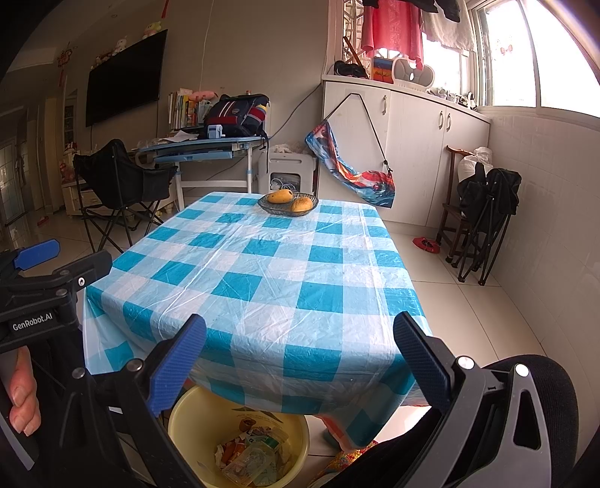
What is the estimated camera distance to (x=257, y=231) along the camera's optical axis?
17.69 inches

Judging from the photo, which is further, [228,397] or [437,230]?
[437,230]

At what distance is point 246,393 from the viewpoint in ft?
0.92

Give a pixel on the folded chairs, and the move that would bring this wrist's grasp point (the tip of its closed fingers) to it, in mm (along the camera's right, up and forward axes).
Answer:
(484,210), offset (913, 239, 731)

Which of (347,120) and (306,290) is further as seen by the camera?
(347,120)

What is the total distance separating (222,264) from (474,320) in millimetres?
1066

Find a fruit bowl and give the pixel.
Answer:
(288,205)

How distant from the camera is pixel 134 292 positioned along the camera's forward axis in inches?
9.98

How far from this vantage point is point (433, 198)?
1352mm

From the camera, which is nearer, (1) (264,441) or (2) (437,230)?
(1) (264,441)

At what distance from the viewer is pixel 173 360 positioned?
0.07 m

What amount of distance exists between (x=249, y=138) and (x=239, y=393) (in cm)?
116.1

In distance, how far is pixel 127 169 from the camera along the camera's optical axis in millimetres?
823

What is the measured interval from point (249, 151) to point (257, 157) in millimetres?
95

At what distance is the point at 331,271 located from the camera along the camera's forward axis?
0.34m

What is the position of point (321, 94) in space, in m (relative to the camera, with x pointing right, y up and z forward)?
(0.149, 1.082, 1.314)

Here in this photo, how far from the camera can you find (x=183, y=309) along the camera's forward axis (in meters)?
0.24

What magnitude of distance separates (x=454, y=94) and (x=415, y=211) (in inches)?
39.89

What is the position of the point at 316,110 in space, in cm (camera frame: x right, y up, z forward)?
(11.4, 96.8, 137.5)

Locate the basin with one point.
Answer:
(293,432)
